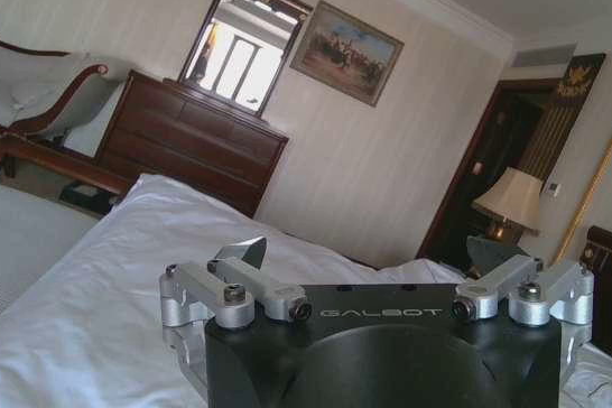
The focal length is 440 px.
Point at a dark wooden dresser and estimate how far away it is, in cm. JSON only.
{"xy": [191, 140], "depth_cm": 295.2}
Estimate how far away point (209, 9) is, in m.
3.267
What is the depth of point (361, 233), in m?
3.730
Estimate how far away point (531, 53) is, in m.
3.494
